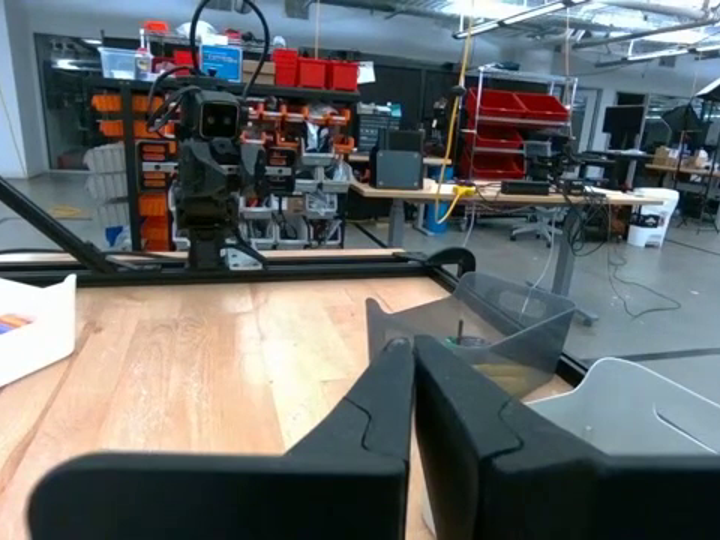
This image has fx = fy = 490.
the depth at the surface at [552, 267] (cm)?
353.4cm
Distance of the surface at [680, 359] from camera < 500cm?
Yes
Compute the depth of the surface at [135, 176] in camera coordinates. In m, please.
2.460m
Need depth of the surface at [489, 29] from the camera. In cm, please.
498.9cm
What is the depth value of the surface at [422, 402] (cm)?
8.7cm
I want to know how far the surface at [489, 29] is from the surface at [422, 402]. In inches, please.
222.5in
